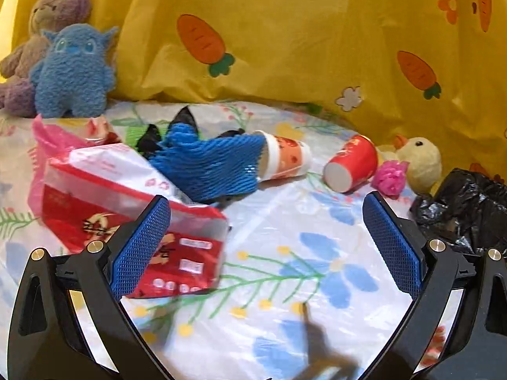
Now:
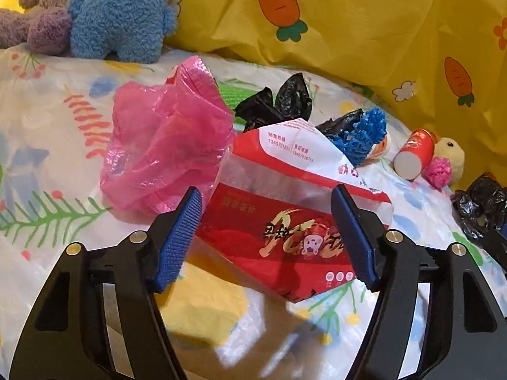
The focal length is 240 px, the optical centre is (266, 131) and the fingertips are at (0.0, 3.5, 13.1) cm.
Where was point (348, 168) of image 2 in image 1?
[156, 182]
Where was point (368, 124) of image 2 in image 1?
[170, 140]
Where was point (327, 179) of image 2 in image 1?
[135, 191]
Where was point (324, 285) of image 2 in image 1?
[153, 290]
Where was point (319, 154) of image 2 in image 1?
[126, 169]
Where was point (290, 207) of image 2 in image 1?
[104, 211]
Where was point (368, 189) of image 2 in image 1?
[179, 202]
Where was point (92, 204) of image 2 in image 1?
[28, 216]
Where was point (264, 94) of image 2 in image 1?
[151, 130]
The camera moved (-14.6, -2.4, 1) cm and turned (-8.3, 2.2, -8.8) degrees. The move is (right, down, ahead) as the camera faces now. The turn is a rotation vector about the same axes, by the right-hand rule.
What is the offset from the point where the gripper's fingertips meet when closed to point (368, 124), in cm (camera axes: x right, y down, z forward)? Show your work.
In image 1: (170, 140)
Lens distortion: small
Without the rotation = (170, 140) rotated by (8.3, -2.2, 8.8) degrees = (161, 89)
Parallax in x = 161 - 368 = -207 px
Pixels from centre = 161 - 266 = -105 px
Depth = (focal length * move right - pixels from centre * move ahead) / parallax = (240 * (-14.6) - (-105) * 1) / (-207) = (-3504 - (-105)) / (-207) = -3399 / (-207) = 16.4 cm
Right of the camera ≈ 7.4 cm
Down from the camera ≈ -0.5 cm
Offset = (right, down, depth) - fingertips = (7.4, -0.5, 16.4) - (0.0, 3.5, 13.1) = (7.4, -4.0, 3.3) cm
Between the fingers? no
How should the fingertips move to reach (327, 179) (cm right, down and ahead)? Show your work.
In image 1: (135, 191)
Lens distortion: too large to triangulate
Depth ≈ 13.6 cm
Right of the camera ≈ 3.6 cm
Down from the camera ≈ 2.9 cm
Offset = (right, down, depth) - fingertips = (3.6, 2.9, 13.6) - (0.0, 3.5, 13.1) = (3.6, -0.6, 0.5) cm
Between the fingers? maybe
